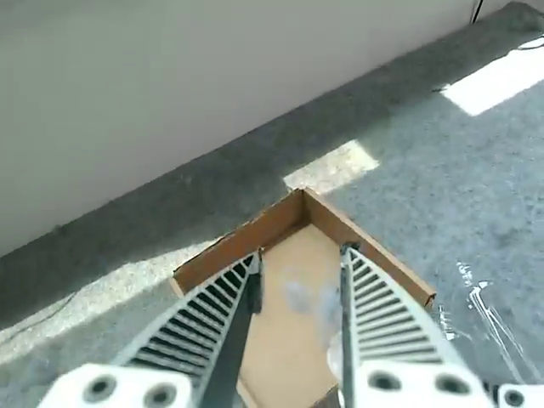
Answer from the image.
- Give me the depth of point column 488, row 261. Reply in plain English.
- Looks like 333 millimeters.
- Which one is more distant from the lens: point column 164, row 12 or point column 166, row 200? Reply in plain English.
- It's point column 166, row 200.
- Tell me which of point column 333, row 376 and point column 167, row 93 sits nearer to the lens. Reply in plain English.
- Going with point column 333, row 376.
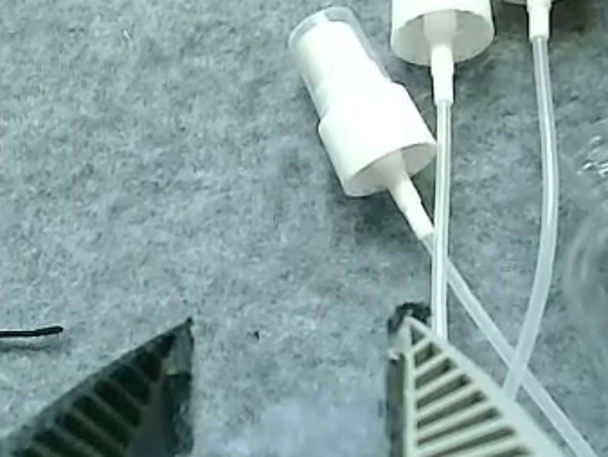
- Give me the depth of point column 137, row 40. Reply in plain English.
- Looks like 217 millimeters.
- Which one is more distant from the lens: point column 229, row 448 or point column 24, row 80? Reply in plain English.
- It's point column 24, row 80.
- Tell me which of point column 592, row 63 and point column 146, row 414 sits nearer to the lens. Reply in plain English.
- Going with point column 146, row 414.
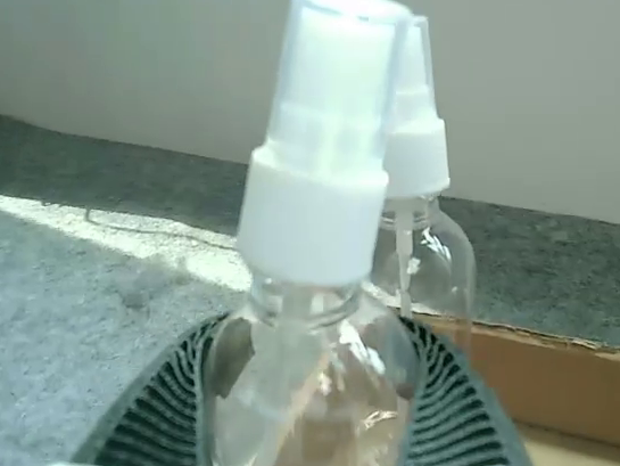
- Give me the depth of point column 106, row 37. Reply in plain English.
- Looks like 449 millimeters.
- Which one is more distant from the lens: point column 416, row 264 or point column 191, row 123? Reply in plain English.
- It's point column 191, row 123.
- Tell me which of point column 26, row 146 and point column 504, row 312 sits nearer to the lens. Reply in plain English.
- Going with point column 504, row 312.
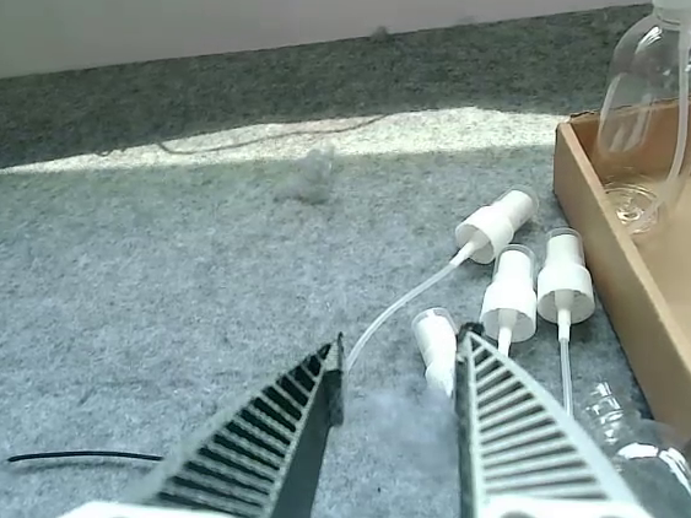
- Give me the depth of point column 136, row 177. Reply in plain English.
- Looks like 357 millimeters.
- Which one is more distant from the lens: point column 120, row 54 or point column 629, row 197? Reply in plain English.
- It's point column 120, row 54.
- Tell me which of point column 223, row 365 and point column 432, row 366 sits nearer to the lens. Reply in plain English.
- Going with point column 432, row 366.
